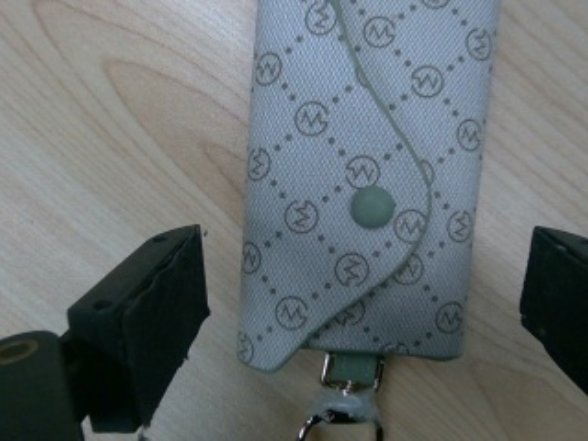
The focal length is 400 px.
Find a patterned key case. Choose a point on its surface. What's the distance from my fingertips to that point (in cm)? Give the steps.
Where the fingertips would meet: pixel (359, 243), depth ≈ 11.2 cm
Patterned key case: pixel (373, 68), depth ≈ 10.2 cm
Ahead = object depth − fingertip depth = 10.2 − 11.2 = -1.0 cm
Right of the fingertips ≈ 0.3 cm
Down from the fingertips ≈ -4.5 cm
Distance = √(ahead² + right² + down²) = √((-1.0)² + 0.3² + (-4.5)²) = 4.6 cm
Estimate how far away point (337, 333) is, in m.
0.106
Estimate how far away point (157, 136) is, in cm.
12.3
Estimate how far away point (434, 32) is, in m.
0.103
